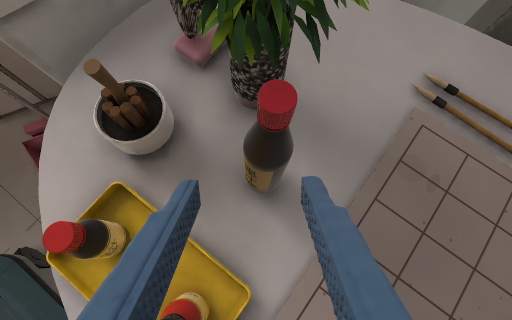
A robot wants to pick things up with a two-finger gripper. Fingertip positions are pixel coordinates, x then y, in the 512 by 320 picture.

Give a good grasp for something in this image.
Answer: [[91, 93], [121, 73]]

